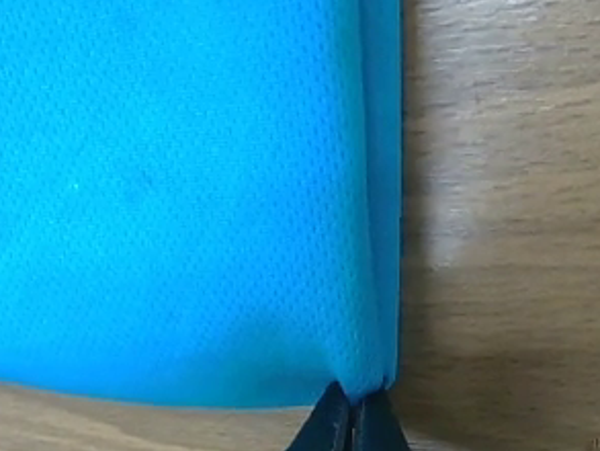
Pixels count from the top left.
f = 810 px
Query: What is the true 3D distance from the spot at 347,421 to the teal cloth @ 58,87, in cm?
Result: 7.1
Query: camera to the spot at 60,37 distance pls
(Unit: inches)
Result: 5.3
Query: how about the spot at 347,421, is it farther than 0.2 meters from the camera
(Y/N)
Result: N
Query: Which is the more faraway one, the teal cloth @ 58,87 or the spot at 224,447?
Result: spot at 224,447
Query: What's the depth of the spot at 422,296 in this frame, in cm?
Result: 13.7
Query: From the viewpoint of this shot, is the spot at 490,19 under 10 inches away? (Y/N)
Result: Y
